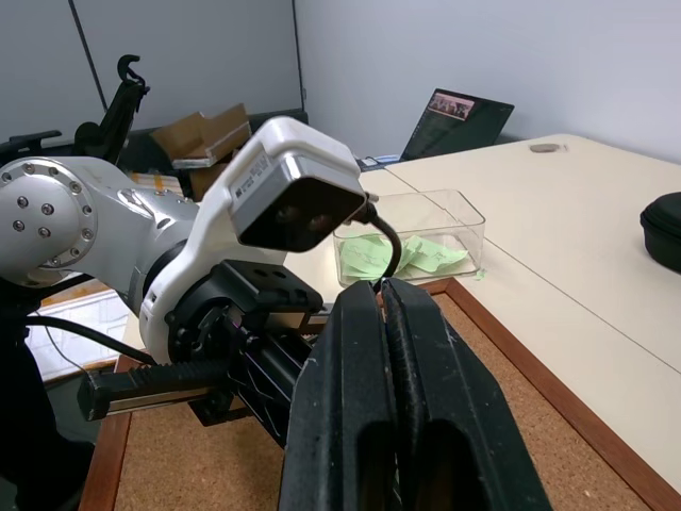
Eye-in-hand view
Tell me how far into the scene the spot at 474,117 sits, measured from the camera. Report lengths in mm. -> 1021
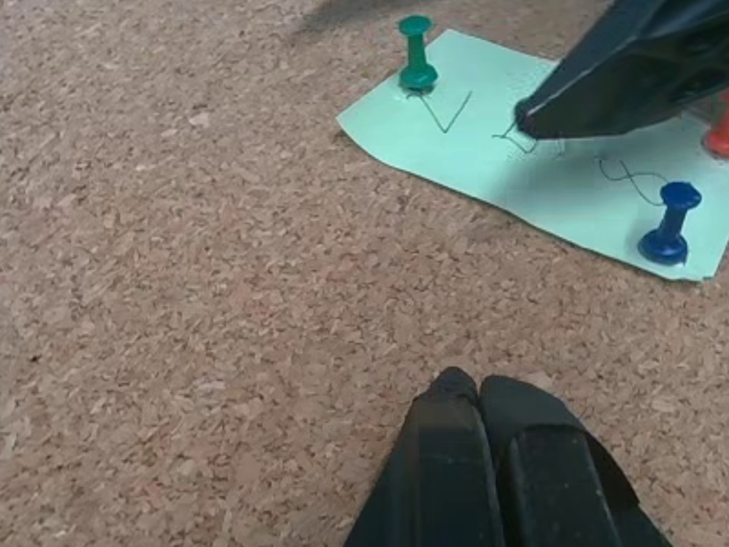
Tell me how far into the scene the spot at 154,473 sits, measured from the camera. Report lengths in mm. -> 99
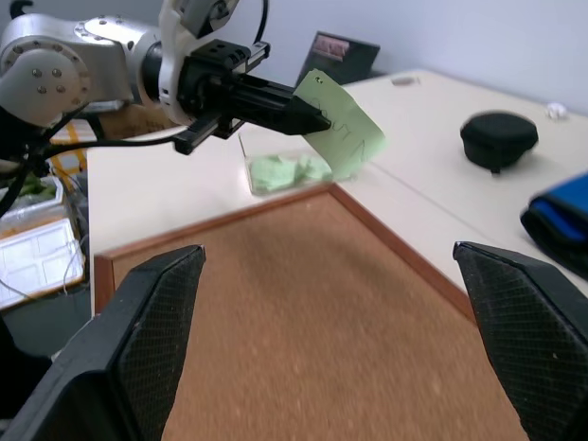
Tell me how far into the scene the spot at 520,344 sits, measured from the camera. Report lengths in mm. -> 74
